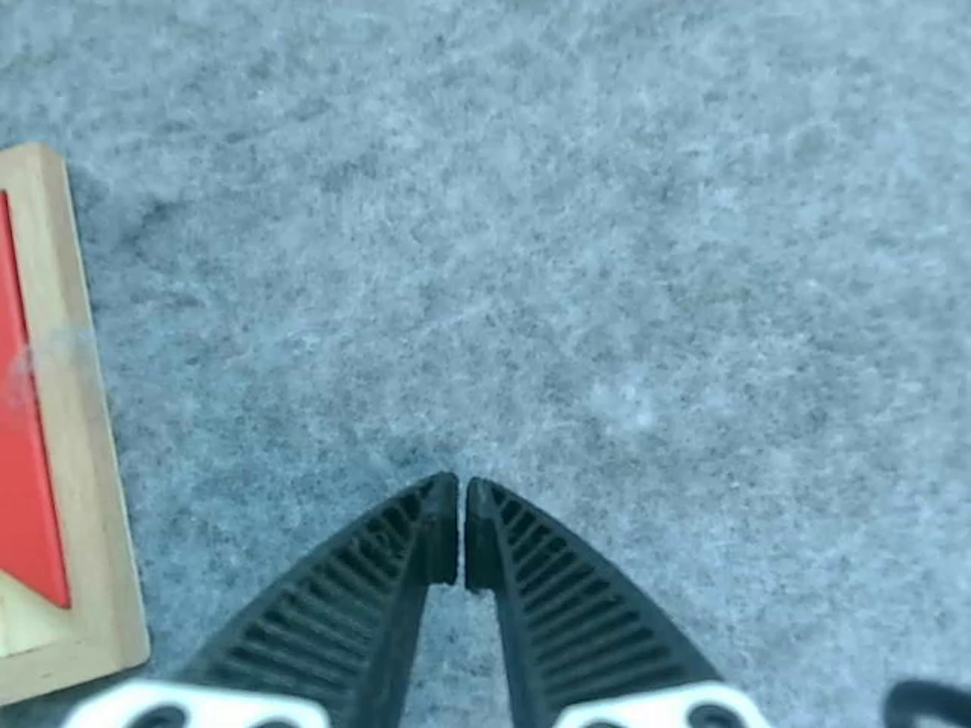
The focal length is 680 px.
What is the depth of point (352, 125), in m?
0.159
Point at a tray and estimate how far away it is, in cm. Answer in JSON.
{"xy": [76, 455], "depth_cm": 14.3}
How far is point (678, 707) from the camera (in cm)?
7.6
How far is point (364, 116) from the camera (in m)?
0.159
